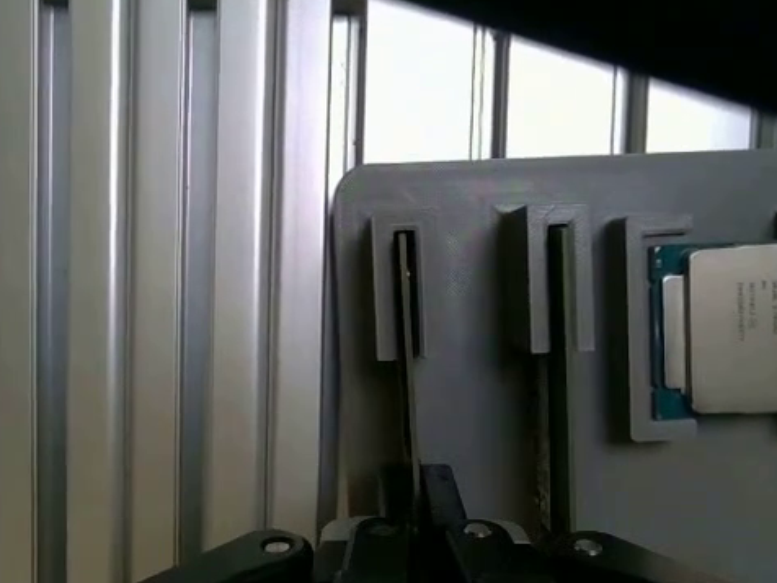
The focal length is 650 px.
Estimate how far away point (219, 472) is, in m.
0.180
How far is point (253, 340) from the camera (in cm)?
18.0
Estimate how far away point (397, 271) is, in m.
0.165
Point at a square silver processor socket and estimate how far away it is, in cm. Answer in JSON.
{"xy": [761, 301], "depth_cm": 16.4}
